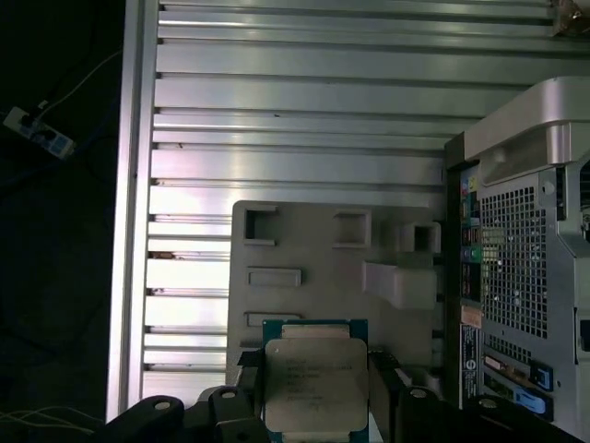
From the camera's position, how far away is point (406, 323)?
0.388 metres

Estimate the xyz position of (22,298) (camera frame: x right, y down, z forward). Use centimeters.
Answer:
(-88.8, 23.6, 117.6)

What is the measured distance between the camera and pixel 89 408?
117.5cm

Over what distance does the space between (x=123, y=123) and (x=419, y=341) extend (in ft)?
1.308

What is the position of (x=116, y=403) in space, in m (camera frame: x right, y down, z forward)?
(-0.188, 0.187, 0.380)

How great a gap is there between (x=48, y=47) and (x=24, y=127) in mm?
298

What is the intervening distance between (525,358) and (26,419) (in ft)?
4.854

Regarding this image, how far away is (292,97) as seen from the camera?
405mm

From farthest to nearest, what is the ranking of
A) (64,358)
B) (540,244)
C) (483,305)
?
(64,358) > (483,305) > (540,244)

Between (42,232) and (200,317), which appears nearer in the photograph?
(200,317)

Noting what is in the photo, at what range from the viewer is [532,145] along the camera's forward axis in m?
0.269

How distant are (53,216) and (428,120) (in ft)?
4.027

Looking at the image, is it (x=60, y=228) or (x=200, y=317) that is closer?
(x=200, y=317)

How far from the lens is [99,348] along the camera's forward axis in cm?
117.4

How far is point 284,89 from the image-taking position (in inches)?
15.96

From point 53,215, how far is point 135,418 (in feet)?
4.372

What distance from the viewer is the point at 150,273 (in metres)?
0.391

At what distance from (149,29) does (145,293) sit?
29.3cm

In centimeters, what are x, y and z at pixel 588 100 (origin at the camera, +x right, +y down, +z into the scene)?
(19.2, -8.2, 23.6)

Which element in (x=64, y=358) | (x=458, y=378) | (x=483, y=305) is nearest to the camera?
(x=483, y=305)

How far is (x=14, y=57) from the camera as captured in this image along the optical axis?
4.039ft

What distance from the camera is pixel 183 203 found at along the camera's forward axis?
15.58 inches

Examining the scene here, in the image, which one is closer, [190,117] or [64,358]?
[190,117]
